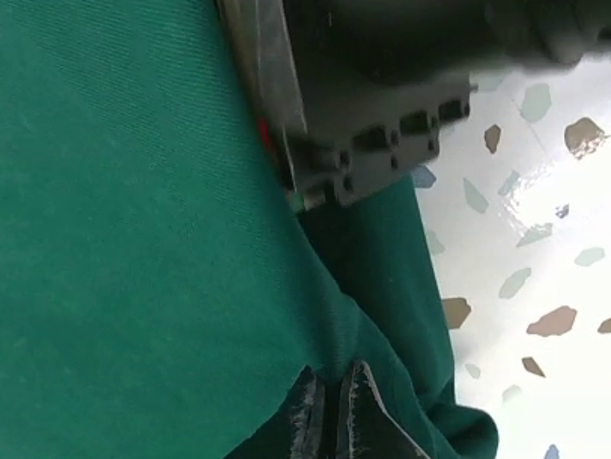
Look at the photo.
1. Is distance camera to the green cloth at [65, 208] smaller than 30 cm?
yes
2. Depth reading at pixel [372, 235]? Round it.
I'd say 19 cm.
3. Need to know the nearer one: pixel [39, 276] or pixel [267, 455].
It looks like pixel [267, 455] is nearer.
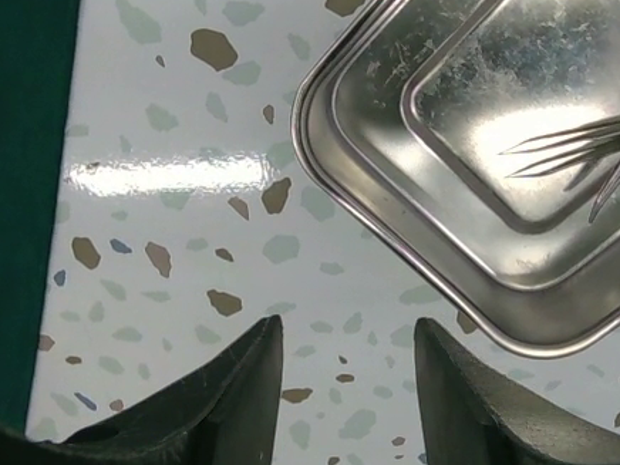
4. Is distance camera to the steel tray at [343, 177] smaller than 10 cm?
no
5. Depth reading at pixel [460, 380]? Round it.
I'd say 10 cm.
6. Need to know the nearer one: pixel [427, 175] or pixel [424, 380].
It looks like pixel [424, 380] is nearer.
